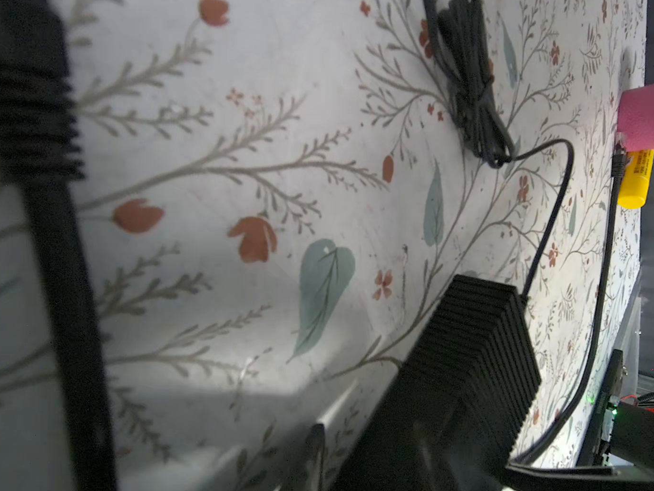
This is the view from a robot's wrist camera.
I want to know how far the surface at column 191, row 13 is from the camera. 7.3 cm.
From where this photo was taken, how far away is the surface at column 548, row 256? 21.3 cm.
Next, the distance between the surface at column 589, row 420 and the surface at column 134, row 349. 48.2 cm.
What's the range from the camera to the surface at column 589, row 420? 34.2 cm.
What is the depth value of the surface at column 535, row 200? 19.0 cm.
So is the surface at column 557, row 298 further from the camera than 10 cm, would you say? Yes.
